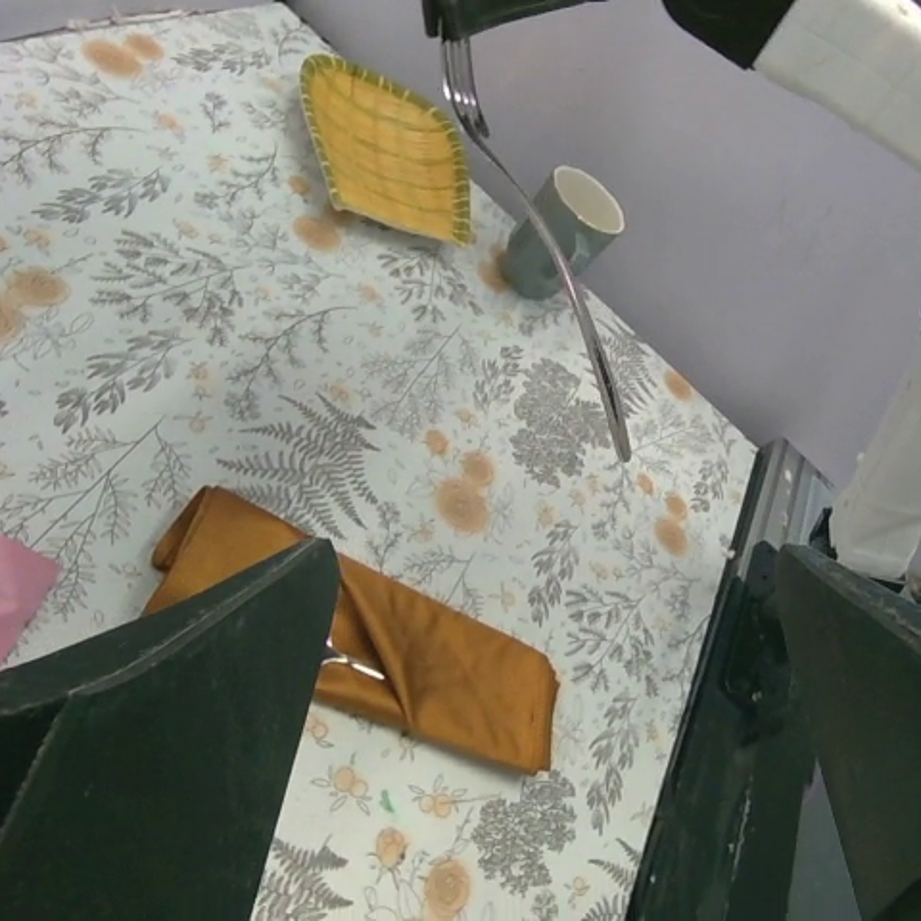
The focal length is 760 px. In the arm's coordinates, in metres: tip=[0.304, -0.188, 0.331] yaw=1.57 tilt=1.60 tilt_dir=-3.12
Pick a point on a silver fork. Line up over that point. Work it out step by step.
Silver fork: at (457, 58)
Going straight down, the gripper lands at: (175, 877)
Offset right in the image: about -0.045 m (measured parallel to the ground, though from here the point appears right of the landing spot)
Offset up in the image: about 0.172 m
Image right, in the arm's axes = (cos(yaw), sin(yaw)) = (cos(1.57), sin(1.57)) = (0.001, 1.000)
Image up, in the arm's axes = (-sin(yaw), cos(yaw)) = (-1.000, 0.001)
Move = offset right * image right + offset up * image up = -0.045 * (0.001, 1.000) + 0.172 * (-1.000, 0.001) = (-0.172, -0.045) m
Target = tip + move = (0.304, -0.188) + (-0.172, -0.045) = (0.132, -0.233) m
Distance to move = sqrt((-0.172)^2 + (-0.045)^2) = 0.178 m
Lined up before the move (within 0.02 m)? 0.178 >= 0.02, so no
